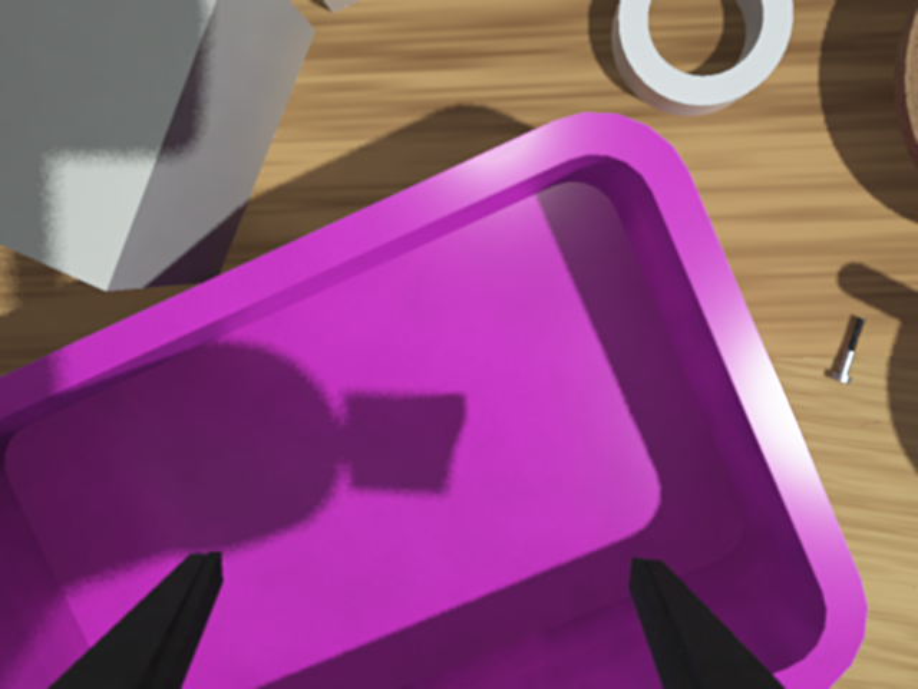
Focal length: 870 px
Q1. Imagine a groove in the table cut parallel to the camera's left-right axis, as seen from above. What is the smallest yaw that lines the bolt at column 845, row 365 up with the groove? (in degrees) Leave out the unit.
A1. 74

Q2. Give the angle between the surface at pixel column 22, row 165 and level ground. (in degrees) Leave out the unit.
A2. 0

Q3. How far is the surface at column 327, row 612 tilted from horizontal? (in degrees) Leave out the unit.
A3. 0

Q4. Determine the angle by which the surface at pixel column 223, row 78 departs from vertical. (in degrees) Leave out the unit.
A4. 0

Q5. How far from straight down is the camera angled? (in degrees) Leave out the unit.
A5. 7

